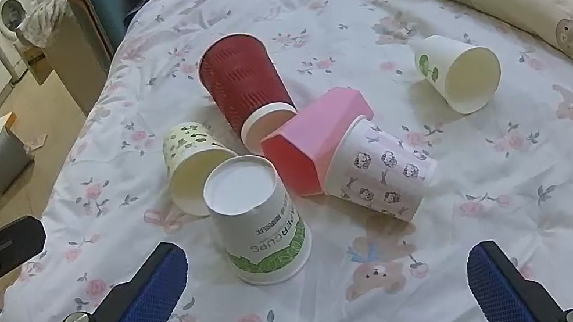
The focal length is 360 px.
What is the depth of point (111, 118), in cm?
41.9
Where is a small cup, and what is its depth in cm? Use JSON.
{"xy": [375, 171], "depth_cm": 25.6}
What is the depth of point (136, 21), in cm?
60.0
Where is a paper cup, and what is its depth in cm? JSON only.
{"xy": [265, 235], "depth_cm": 22.8}
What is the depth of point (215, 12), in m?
0.60
